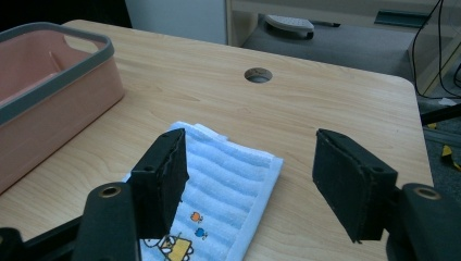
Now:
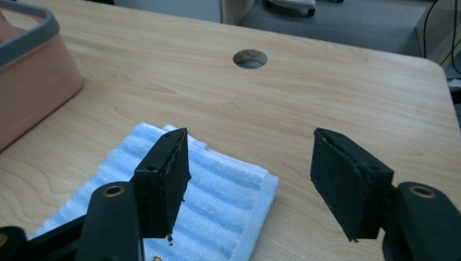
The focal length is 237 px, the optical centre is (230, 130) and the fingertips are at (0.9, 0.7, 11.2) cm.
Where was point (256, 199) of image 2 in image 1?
[266, 174]
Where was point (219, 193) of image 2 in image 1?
[238, 171]
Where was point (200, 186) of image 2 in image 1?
[225, 166]
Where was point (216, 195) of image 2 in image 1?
[237, 172]
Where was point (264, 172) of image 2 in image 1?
[272, 156]
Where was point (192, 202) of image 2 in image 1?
[219, 177]
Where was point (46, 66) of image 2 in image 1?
[102, 79]
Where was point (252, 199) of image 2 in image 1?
[263, 174]
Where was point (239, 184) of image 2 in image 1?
[253, 165]
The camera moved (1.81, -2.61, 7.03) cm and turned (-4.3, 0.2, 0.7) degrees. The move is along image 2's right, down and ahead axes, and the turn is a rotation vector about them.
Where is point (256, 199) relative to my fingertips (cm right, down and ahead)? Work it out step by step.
Same point in image 1: (266, 174)
Lens distortion: small
With the camera's turn undone = (266, 174) rotated by (4.3, -0.2, -0.7) degrees = (265, 155)
Parallax in y = 155 - 199 = -44 px
Pixels from centre = 155 - 130 = 25 px
Depth = (focal length * move down - pixels from centre * move ahead) / parallax = (237 * (-2.61) - 25 * 7.03) / (-44) = (-618.57 - 175.75) / (-44) = -794.32 / (-44) = 18.1 cm
Right of the camera = (x - centre x) * depth / focal length = (256 - 230) * 18.1 / 237 = 2.0 cm
Down from the camera = (y - centre y) * depth / focal length = (199 - 130) * 18.1 / 237 = 5.3 cm
From the fingertips = (right, down, depth) - fingertips = (2.0, 5.3, 18.1) - (0.9, 0.7, 11.2) = (1.1, 4.6, 6.9) cm
Between the fingers? no
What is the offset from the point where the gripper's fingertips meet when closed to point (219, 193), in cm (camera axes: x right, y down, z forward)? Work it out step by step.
Same point in image 1: (238, 171)
Lens distortion: small
With the camera's turn undone = (238, 171) rotated by (4.3, -0.2, -0.7) degrees = (237, 153)
Parallax in y = 153 - 193 = -40 px
Pixels from centre = 153 - 130 = 23 px
Depth = (focal length * move down - pixels from centre * move ahead) / parallax = (237 * (-2.61) - 23 * 7.03) / (-40) = (-618.57 - 161.69) / (-40) = -780.26 / (-40) = 19.5 cm
Right of the camera = (x - centre x) * depth / focal length = (219 - 230) * 19.5 / 237 = -0.9 cm
Down from the camera = (y - centre y) * depth / focal length = (193 - 130) * 19.5 / 237 = 5.2 cm
From the fingertips = (right, down, depth) - fingertips = (-0.9, 5.2, 19.5) - (0.9, 0.7, 11.2) = (-1.8, 4.5, 8.3) cm
Between the fingers? no
